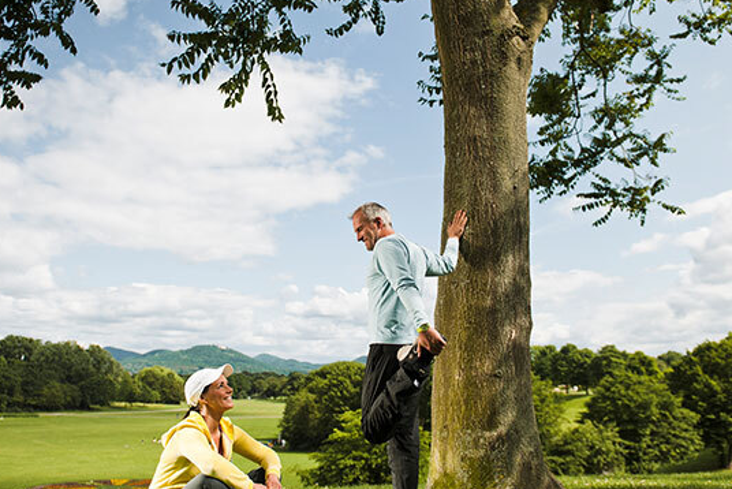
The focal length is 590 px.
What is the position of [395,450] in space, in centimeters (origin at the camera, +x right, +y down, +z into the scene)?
(28, 197, 581)

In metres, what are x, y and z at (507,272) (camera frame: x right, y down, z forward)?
(1.73, 0.34, 7.35)

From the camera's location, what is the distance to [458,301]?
733cm

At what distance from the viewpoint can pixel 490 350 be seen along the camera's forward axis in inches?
279

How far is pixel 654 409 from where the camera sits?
182 feet

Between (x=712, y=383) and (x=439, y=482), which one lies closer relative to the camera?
(x=439, y=482)

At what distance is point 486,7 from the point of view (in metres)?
8.08

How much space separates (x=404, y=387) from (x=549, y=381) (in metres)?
51.5

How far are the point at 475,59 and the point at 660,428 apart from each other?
5621 cm

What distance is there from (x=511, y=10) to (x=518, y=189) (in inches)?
105

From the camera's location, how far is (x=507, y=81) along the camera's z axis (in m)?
7.93

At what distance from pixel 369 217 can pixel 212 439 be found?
8.32 feet

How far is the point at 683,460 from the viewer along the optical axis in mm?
57626

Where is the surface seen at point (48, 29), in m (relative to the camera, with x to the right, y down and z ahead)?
(-4.54, -3.08, 8.28)

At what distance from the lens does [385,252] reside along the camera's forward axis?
5.63 metres

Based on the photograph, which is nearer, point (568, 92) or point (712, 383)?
point (568, 92)

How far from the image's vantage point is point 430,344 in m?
5.09

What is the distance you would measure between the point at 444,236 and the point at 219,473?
13.9 feet

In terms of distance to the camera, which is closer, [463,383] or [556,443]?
[463,383]

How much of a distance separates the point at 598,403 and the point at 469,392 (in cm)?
5822

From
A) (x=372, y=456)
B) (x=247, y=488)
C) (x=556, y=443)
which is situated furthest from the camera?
(x=556, y=443)

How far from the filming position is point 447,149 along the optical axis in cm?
802

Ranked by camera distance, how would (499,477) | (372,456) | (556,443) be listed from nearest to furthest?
(499,477)
(372,456)
(556,443)
